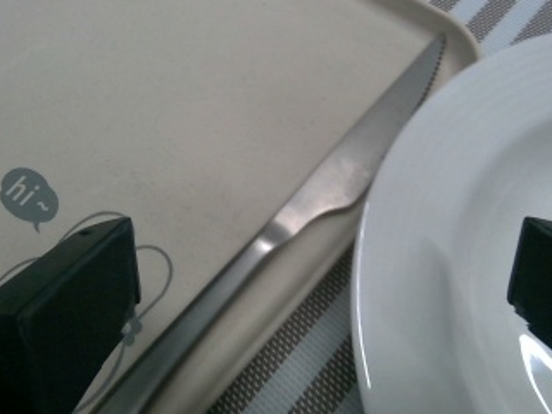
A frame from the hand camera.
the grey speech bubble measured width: 1.8 cm.
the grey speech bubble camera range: 15.4 cm.
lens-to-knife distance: 14.9 cm.
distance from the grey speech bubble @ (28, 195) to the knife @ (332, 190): 12.5 cm.
